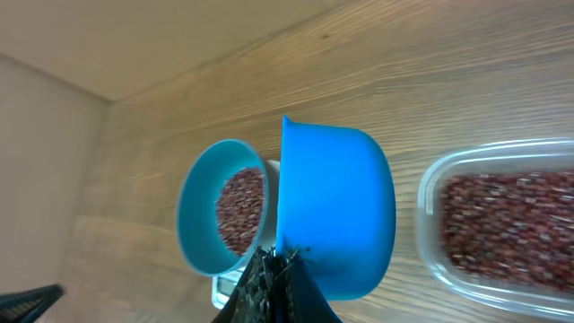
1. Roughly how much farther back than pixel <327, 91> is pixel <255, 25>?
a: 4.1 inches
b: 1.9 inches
a
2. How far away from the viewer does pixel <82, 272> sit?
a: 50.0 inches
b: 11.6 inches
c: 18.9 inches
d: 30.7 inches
d
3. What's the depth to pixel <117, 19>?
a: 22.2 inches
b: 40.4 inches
a
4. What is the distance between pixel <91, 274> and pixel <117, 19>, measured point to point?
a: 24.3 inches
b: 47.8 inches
a
